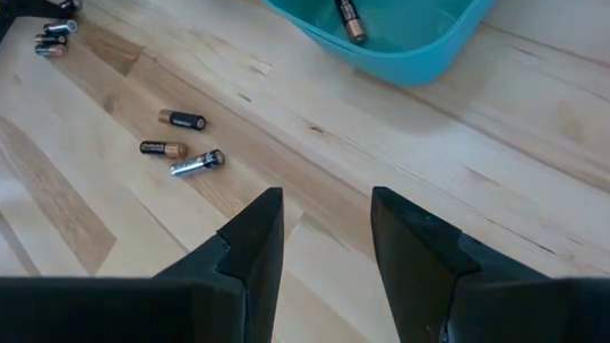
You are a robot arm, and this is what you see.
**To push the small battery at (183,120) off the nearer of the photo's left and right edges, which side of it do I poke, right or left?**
Right.

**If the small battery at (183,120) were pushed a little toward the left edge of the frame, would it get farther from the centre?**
Yes.

